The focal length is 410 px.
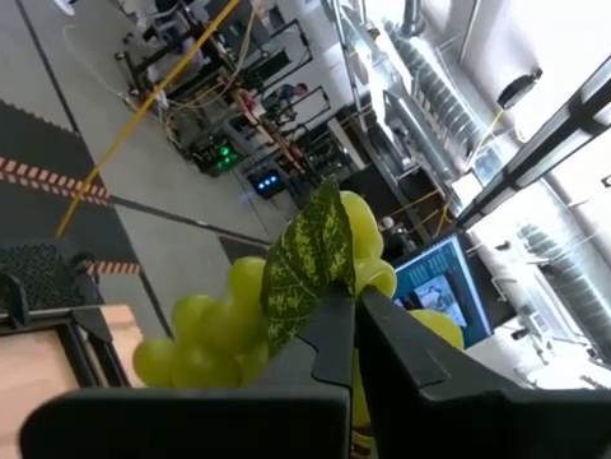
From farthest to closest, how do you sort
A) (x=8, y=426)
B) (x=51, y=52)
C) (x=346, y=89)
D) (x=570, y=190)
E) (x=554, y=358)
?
(x=346, y=89)
(x=554, y=358)
(x=570, y=190)
(x=51, y=52)
(x=8, y=426)

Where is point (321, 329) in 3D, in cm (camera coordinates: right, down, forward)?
(0.3, 1.9, 7.8)

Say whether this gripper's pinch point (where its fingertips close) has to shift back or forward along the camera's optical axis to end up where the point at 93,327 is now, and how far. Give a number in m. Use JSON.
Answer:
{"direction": "forward", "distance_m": 0.521}

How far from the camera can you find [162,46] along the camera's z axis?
437.4 cm

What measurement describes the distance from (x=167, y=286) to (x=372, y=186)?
326.0 cm

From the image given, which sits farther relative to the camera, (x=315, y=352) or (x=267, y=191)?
(x=267, y=191)

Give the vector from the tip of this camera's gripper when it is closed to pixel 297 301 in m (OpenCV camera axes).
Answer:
(-0.014, 0.001, 0.012)

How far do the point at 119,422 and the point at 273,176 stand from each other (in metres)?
5.91

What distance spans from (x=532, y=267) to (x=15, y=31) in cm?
474.6

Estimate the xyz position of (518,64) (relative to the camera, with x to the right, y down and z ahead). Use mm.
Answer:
(1779, -1374, 3391)

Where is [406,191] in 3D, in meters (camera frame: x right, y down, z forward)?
(1.268, -0.468, 5.140)

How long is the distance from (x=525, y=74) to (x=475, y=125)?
70.8cm

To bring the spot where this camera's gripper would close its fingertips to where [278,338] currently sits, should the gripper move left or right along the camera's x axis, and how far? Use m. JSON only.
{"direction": "left", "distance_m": 0.020}

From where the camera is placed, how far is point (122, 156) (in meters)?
3.12

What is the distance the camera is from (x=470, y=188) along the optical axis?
4697mm

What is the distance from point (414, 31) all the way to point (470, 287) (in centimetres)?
382.9

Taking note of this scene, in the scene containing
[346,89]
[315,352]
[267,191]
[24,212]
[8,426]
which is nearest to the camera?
[315,352]

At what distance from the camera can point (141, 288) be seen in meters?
2.39

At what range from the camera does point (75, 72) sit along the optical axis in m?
3.14

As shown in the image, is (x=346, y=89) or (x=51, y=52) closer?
(x=51, y=52)

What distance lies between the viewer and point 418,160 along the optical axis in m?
5.15

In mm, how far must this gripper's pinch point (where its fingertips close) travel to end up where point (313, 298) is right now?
13

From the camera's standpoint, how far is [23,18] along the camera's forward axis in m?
2.87

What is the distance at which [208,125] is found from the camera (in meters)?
4.62

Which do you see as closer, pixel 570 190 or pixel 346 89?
pixel 570 190

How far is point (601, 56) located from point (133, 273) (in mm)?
3218

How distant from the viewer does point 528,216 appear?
3.96 meters
